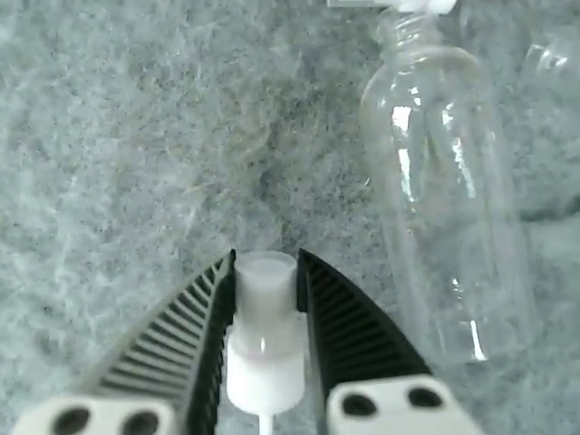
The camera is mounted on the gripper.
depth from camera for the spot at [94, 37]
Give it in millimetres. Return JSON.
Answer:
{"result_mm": 150}
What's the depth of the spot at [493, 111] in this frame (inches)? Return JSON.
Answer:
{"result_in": 5.6}
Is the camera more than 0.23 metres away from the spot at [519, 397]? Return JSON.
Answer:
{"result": false}
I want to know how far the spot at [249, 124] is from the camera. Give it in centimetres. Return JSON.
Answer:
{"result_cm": 15.0}
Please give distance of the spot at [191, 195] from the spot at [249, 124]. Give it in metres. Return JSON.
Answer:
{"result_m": 0.035}
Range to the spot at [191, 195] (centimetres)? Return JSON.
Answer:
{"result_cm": 15.5}
